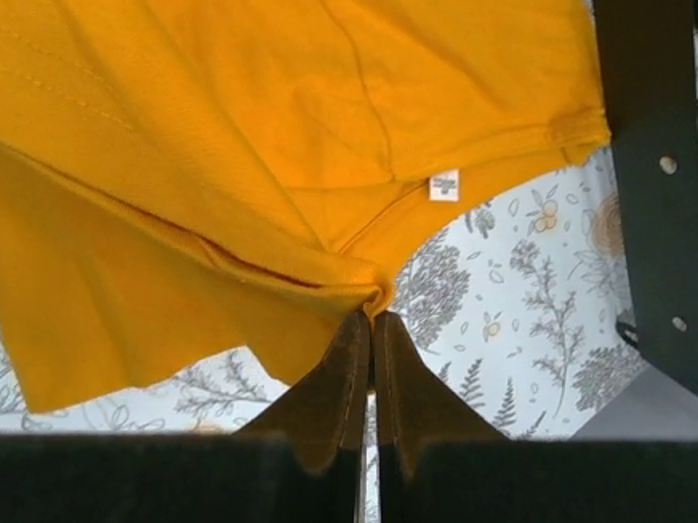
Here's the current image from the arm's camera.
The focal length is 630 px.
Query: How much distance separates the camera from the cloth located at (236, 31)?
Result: Looks like 0.224 metres.
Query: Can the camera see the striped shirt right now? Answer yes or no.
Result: No.
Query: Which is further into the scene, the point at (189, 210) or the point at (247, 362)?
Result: The point at (247, 362) is deeper.
